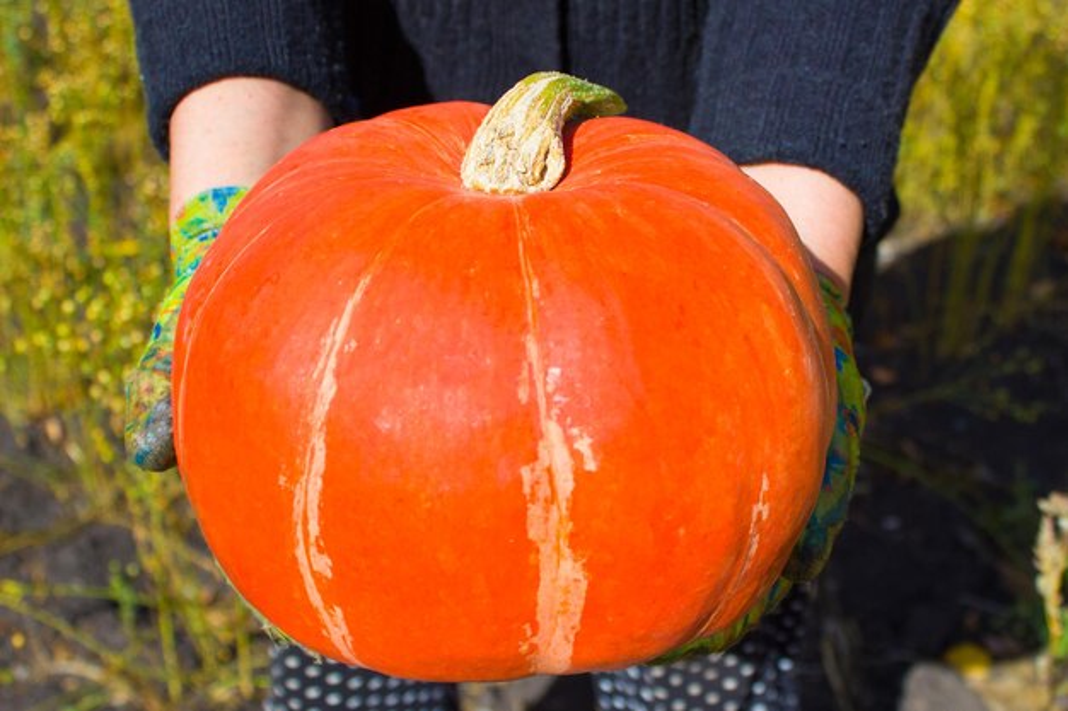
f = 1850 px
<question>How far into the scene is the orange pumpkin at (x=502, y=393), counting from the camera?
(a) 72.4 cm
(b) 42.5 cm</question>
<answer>(a)</answer>
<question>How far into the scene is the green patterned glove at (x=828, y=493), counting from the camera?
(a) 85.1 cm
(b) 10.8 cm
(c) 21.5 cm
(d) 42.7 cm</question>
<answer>(a)</answer>
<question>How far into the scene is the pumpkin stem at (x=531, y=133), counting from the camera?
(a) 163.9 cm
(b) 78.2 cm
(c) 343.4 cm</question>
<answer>(b)</answer>
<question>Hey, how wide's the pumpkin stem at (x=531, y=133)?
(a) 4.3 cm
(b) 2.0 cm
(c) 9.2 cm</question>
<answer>(a)</answer>
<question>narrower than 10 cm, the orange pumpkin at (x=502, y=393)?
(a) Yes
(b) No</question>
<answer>(b)</answer>
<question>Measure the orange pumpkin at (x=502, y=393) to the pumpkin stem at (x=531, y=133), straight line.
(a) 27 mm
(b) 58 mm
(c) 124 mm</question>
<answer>(c)</answer>
